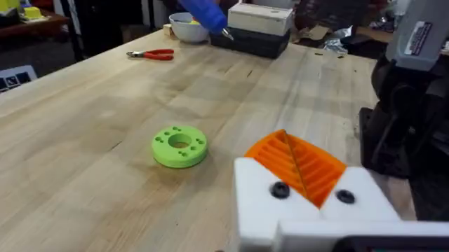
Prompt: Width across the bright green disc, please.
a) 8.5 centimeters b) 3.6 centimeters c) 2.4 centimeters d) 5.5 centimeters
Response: a)

